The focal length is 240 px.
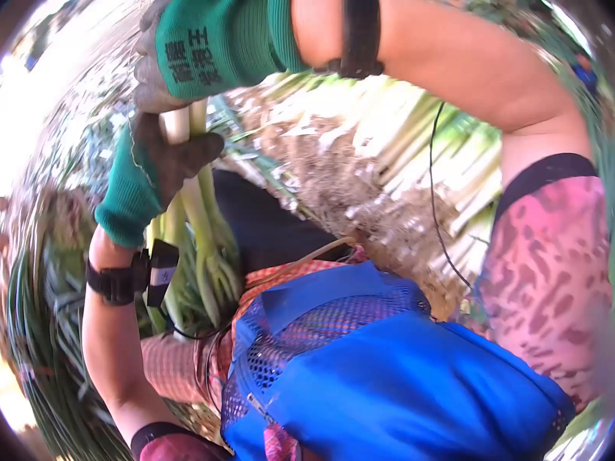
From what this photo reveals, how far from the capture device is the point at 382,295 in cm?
24.7

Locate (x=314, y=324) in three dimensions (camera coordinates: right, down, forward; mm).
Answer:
(6, 91, 216)

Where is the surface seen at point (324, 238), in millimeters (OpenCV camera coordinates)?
(35, 16, 471)

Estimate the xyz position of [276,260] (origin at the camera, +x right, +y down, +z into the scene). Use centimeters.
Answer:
(-5.9, 5.7, 44.1)

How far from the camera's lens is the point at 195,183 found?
22.5 cm

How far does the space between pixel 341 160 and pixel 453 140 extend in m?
0.346

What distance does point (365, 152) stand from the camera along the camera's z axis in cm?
61.5

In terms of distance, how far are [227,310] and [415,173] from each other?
613 millimetres

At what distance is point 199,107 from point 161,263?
5.82 inches

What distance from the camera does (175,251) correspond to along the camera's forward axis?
209 millimetres

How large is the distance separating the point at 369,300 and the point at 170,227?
24.5 centimetres

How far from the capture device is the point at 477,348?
0.112 meters

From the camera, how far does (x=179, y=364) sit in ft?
1.258

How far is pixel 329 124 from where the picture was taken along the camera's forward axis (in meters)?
0.634

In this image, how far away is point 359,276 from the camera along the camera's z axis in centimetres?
29.9

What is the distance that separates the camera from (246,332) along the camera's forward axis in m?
0.304
